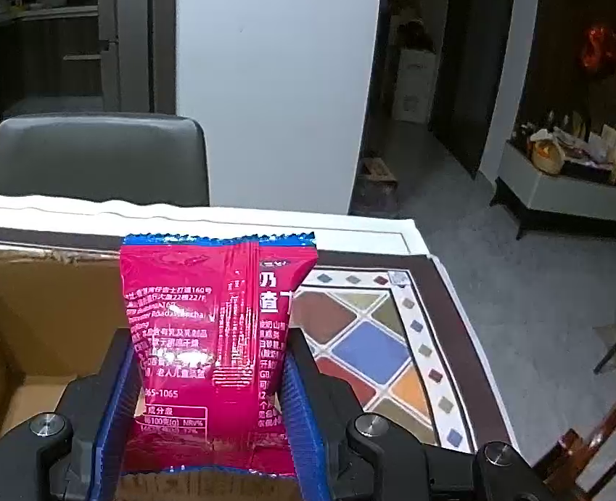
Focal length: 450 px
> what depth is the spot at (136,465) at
0.10 m.
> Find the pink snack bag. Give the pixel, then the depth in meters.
(212,323), 0.10 m
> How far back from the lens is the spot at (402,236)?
0.65 m.
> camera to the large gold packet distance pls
No large gold packet in view.
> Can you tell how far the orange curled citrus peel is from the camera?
Not visible.
